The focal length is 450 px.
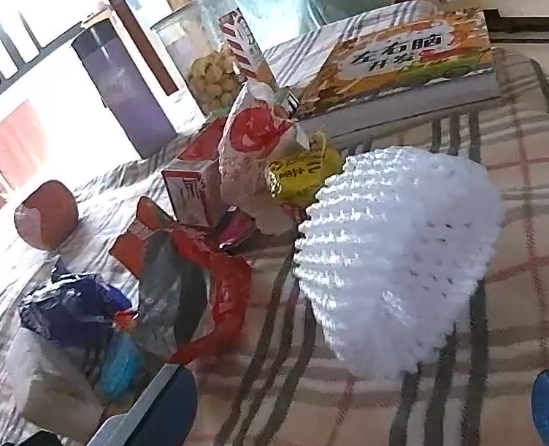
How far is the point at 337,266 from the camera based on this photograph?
6.05 inches

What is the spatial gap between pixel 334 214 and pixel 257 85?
131 millimetres

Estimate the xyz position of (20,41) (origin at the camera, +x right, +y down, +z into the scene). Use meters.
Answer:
(-1.993, -1.366, 2.843)

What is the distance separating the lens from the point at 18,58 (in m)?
2.874

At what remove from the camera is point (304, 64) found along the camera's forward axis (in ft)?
1.830

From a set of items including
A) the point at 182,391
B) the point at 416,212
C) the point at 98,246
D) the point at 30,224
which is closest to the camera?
the point at 182,391

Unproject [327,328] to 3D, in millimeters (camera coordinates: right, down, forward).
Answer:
(18, 37, 154)

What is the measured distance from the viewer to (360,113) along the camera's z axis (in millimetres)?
305

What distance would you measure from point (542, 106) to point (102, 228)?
0.444 meters

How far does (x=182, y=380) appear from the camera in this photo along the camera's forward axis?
4.10 inches

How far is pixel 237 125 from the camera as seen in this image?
26.3 centimetres

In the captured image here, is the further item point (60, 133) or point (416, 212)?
point (60, 133)

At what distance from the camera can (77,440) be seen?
0.228m

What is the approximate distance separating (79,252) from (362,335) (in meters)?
0.401

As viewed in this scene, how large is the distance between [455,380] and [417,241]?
52 millimetres

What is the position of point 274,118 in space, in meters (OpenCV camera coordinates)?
(-0.001, -0.060, 0.255)

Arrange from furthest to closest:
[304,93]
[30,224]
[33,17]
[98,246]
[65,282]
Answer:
[33,17] → [30,224] → [98,246] → [304,93] → [65,282]

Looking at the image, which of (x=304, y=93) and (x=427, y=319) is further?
(x=304, y=93)

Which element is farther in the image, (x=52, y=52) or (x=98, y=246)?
(x=52, y=52)

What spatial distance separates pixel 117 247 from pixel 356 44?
0.289 metres

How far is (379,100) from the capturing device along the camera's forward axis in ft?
0.978

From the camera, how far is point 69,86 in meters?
3.126

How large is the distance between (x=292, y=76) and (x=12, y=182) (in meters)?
3.179
